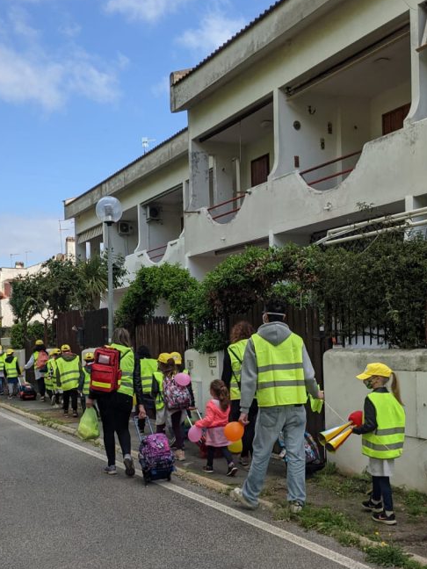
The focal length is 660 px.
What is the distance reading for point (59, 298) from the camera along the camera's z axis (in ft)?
73.8

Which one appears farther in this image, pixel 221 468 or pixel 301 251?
pixel 301 251

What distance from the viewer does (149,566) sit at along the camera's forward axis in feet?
15.3

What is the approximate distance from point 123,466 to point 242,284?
3.61 m

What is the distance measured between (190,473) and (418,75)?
27.7ft

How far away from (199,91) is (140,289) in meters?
6.50

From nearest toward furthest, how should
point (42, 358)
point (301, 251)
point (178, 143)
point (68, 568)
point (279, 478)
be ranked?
point (68, 568) → point (279, 478) → point (301, 251) → point (42, 358) → point (178, 143)

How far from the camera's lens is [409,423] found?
691 cm

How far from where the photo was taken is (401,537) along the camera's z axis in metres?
5.39

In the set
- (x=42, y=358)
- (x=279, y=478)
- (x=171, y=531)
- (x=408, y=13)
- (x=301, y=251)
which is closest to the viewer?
(x=171, y=531)

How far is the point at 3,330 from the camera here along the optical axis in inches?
1147

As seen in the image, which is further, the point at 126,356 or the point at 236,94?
the point at 236,94

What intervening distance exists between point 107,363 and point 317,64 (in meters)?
9.52

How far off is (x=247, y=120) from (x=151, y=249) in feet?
24.6

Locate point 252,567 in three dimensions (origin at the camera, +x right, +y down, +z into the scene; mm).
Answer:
(282, 2039, 4643)

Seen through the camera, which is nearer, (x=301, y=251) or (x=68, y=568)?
(x=68, y=568)

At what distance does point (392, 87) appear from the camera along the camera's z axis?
15867 millimetres

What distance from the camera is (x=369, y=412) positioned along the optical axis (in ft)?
19.0

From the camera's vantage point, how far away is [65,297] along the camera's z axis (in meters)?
22.5

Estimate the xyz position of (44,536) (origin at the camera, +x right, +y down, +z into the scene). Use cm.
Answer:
(-143, 212, 542)

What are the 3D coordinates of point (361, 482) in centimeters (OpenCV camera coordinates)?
(165, 221, 726)

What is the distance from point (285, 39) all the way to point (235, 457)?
10.4 m

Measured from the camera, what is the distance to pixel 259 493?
21.4 feet
